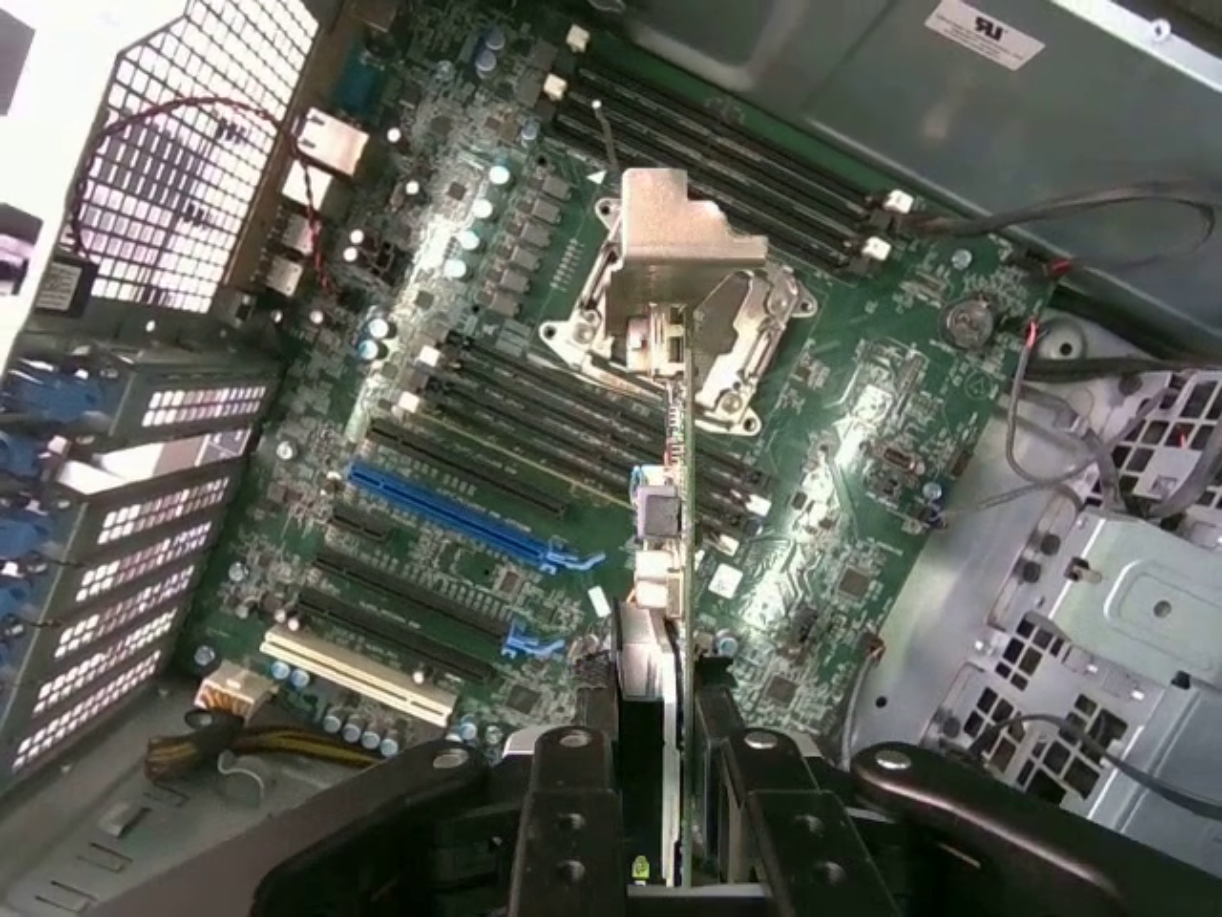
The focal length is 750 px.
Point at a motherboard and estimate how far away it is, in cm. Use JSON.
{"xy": [426, 564], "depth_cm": 32.9}
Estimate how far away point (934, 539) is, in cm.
34.8
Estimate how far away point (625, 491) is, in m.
0.325
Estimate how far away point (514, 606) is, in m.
0.332
